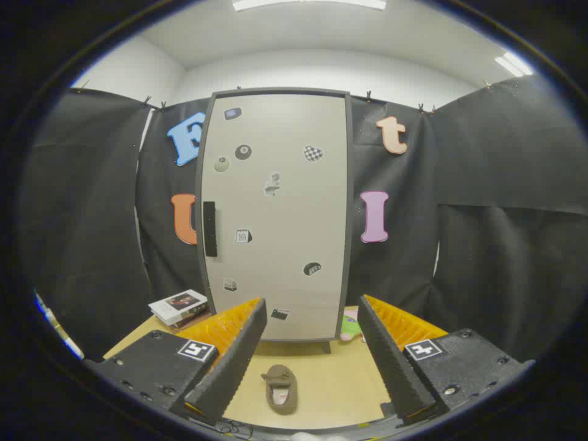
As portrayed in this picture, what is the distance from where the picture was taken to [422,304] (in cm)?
105.6

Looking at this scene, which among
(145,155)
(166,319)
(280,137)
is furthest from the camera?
(145,155)

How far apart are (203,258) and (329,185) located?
38.0cm

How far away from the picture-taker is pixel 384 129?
100.4 cm

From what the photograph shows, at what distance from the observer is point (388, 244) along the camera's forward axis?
104.6 centimetres

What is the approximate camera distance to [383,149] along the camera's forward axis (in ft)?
3.324

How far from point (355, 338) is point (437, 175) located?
1165 mm

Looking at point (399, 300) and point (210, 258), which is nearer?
point (210, 258)

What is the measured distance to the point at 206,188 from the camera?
1.497 ft

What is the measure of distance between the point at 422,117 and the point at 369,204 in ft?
2.844

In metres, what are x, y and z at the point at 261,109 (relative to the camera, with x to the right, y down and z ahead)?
(-0.088, -0.330, 0.444)

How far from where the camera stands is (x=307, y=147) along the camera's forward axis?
453mm

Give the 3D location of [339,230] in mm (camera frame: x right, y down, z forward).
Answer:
(110, 28, 475)

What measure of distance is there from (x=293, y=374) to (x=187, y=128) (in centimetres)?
145.8

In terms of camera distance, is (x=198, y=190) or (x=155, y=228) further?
(x=155, y=228)

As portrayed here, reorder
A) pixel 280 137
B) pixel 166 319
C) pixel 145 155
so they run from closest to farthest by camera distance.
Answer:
pixel 280 137 → pixel 166 319 → pixel 145 155

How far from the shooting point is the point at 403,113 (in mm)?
997

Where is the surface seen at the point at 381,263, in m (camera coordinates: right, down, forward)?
(0.503, 0.279, 1.053)

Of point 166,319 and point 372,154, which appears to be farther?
point 372,154

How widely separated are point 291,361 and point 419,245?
1013 millimetres

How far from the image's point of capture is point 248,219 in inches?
18.30

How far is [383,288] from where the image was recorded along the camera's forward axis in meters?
1.068

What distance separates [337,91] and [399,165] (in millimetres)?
748
